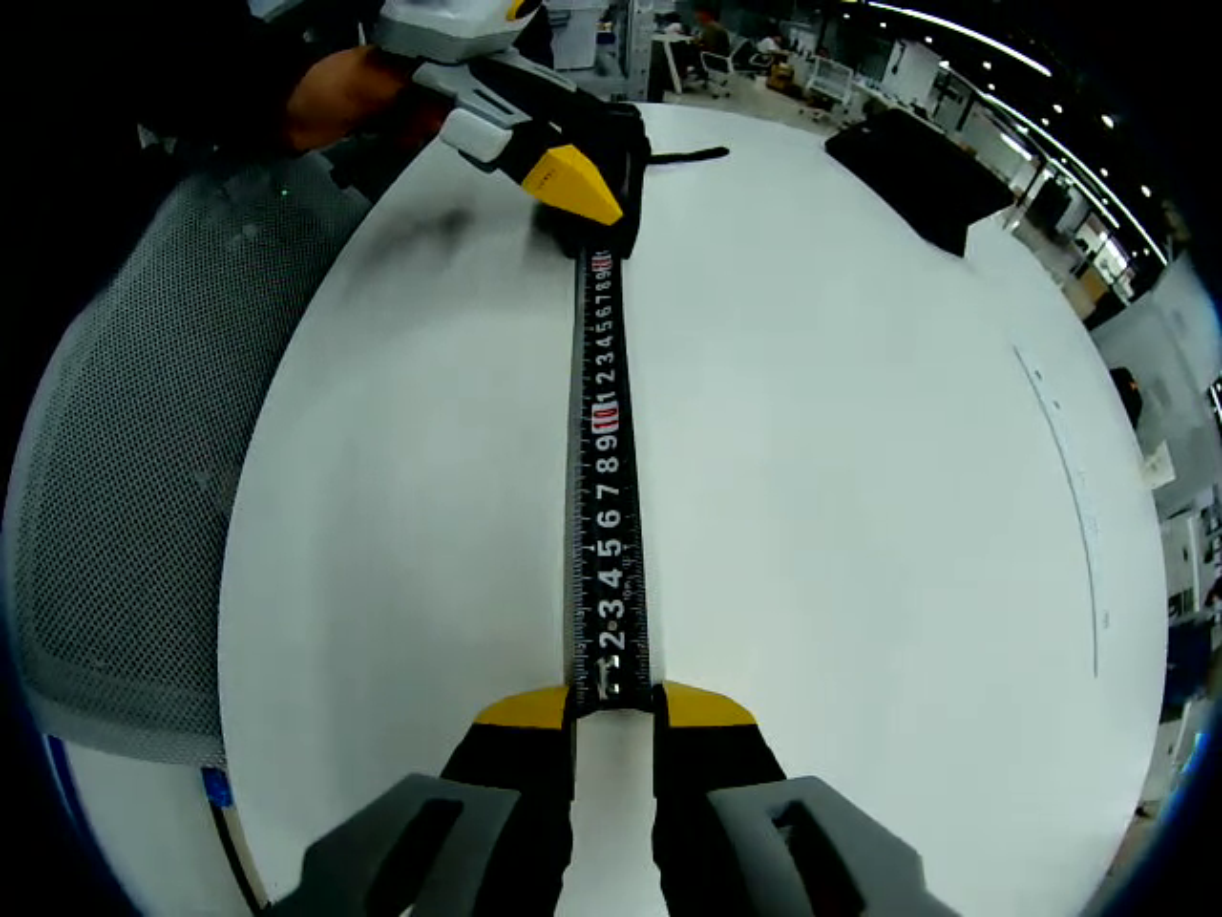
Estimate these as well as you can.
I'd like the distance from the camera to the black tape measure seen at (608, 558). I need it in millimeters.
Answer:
122 mm
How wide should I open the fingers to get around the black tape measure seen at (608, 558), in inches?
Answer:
0.9 in
